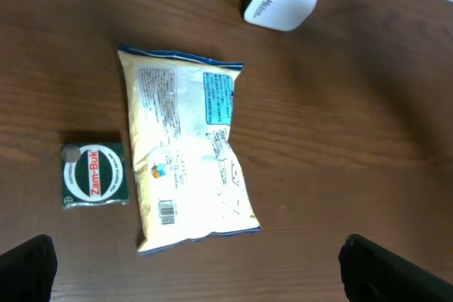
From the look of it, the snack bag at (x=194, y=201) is 30.6 centimeters from the camera.
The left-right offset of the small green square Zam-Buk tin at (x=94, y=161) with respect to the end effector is 10.0 centimeters to the left.
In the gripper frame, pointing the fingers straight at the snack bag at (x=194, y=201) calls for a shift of 0.1 centimeters to the left and 11.2 centimeters down.
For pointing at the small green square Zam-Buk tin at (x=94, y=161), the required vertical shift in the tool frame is down.
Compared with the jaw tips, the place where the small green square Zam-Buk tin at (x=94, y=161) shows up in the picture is higher.
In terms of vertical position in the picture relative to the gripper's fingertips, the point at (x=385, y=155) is further up.
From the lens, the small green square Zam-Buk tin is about 29.5 centimeters away.
